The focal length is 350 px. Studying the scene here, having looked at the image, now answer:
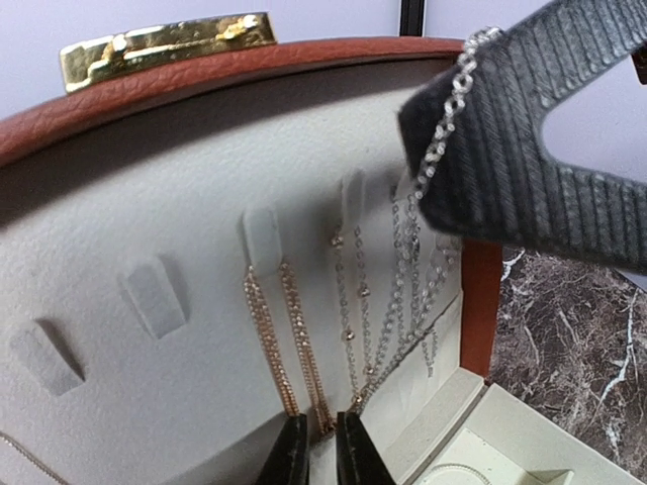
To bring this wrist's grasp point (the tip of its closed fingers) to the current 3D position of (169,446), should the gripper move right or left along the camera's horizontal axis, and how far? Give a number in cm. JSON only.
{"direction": "left", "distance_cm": 3.8}

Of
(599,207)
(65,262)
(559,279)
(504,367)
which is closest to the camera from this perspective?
(599,207)

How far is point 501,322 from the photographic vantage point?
276 millimetres

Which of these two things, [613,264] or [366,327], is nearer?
[613,264]

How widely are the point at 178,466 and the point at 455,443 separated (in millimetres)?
190

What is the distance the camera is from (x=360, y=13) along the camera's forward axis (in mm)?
466

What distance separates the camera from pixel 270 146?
7.0cm

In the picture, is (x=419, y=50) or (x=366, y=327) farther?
(x=366, y=327)

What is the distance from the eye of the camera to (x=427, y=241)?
0.124 m

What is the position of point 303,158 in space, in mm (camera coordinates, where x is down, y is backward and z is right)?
(-19, -77, -2)

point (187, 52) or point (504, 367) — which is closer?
point (187, 52)

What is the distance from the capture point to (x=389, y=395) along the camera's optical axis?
0.130m

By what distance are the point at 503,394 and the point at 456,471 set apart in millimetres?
64

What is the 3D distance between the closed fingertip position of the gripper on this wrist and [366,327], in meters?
0.035

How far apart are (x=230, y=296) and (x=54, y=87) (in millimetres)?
396

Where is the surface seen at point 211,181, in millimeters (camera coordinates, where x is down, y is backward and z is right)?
(-12, -64, -20)

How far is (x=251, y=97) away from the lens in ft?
0.210

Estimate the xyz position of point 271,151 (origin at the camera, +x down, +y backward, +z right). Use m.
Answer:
(-0.019, -0.071, -0.009)

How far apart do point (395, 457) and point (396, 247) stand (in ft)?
0.346

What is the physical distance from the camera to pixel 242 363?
0.079 metres

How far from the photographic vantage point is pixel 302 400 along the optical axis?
96 mm

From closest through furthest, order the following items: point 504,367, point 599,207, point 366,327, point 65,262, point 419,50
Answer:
point 599,207 < point 65,262 < point 419,50 < point 366,327 < point 504,367

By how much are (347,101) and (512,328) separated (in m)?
0.276

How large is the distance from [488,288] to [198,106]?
148 millimetres

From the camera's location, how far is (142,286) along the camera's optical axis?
59 mm

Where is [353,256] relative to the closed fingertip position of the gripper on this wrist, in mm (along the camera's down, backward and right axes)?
(-51, -4, 8)

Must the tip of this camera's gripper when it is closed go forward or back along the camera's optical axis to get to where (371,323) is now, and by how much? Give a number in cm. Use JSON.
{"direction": "forward", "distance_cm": 1.8}
